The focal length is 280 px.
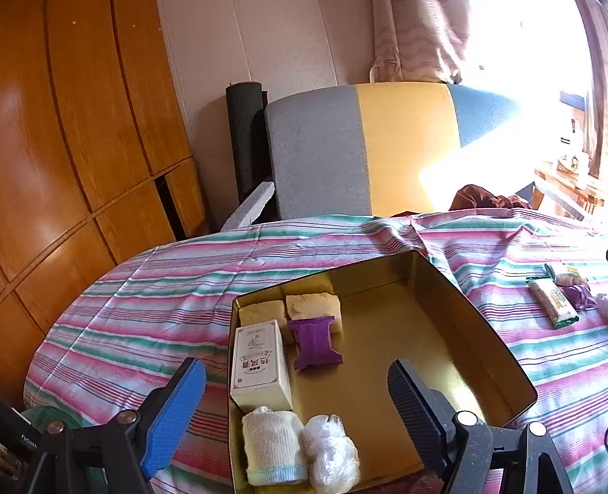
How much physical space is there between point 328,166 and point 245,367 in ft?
3.002

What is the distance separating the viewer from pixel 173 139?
47.07 inches

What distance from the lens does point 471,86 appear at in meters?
0.878

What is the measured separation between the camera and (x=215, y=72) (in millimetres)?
1149

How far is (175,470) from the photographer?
0.636 feet

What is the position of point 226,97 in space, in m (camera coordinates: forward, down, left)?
(1.123, -0.719, 0.354)

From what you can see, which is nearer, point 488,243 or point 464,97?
point 488,243

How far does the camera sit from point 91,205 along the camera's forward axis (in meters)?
0.720

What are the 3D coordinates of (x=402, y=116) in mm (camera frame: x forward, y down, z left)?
(924, -511, -376)

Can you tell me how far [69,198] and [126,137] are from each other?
1.256 feet

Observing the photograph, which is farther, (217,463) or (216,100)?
(216,100)

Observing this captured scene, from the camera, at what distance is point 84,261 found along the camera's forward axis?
676mm

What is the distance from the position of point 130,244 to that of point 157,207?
234mm

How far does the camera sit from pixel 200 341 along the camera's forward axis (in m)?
0.372

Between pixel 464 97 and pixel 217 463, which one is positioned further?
pixel 464 97

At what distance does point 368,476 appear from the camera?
17.5 cm

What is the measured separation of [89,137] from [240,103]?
657mm

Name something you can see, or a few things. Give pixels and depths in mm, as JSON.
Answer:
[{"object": "rolled towel", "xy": [273, 446], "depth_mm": 181}, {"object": "white carton", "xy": [258, 366], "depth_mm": 253}, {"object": "purple packet", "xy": [314, 342], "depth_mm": 299}, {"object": "gold tin box", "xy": [467, 313], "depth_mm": 277}]
